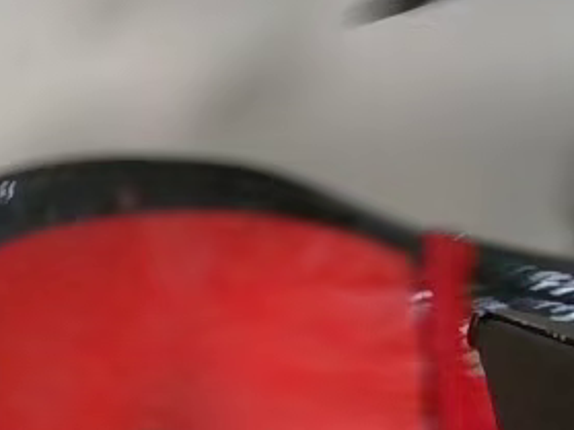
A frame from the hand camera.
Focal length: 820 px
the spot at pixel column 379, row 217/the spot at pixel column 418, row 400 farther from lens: The spot at pixel column 379, row 217
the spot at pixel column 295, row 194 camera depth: 26 cm
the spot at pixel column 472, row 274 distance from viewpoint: 24 cm
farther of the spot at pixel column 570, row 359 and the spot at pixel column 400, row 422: The spot at pixel column 400, row 422
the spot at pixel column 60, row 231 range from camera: 24 cm
